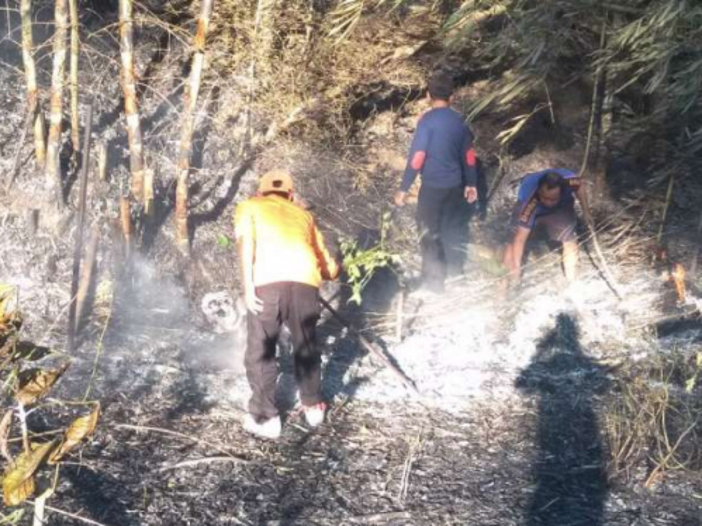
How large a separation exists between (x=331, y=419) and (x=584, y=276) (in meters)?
3.09

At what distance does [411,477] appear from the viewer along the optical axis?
4.82 m

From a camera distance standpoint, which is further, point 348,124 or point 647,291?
point 348,124

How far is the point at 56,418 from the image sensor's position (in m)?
4.98

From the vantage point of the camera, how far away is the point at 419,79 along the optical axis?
362 inches

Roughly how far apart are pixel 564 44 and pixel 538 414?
4215 millimetres

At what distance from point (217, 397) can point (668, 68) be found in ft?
15.8

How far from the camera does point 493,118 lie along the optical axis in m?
9.58

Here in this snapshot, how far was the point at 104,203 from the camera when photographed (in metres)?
7.17

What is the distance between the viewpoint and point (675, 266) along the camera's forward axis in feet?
24.9

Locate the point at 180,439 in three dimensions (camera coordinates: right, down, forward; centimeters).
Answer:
(-90, 93, 498)

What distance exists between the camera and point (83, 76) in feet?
25.8

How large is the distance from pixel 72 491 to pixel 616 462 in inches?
105

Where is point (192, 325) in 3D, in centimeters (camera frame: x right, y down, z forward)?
(-111, 44, 657)

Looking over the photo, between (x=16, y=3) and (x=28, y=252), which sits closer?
(x=28, y=252)

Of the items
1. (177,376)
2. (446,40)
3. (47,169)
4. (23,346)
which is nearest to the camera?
(23,346)

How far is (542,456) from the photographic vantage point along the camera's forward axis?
510 cm

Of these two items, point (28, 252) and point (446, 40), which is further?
point (446, 40)

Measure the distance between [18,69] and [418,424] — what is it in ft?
14.1

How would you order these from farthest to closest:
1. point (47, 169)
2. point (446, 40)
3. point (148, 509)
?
point (446, 40) > point (47, 169) > point (148, 509)

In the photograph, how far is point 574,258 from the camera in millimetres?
7331

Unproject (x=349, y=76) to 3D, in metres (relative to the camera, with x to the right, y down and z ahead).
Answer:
(-0.01, -1.71, 8.70)

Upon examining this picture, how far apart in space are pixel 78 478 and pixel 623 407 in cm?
299
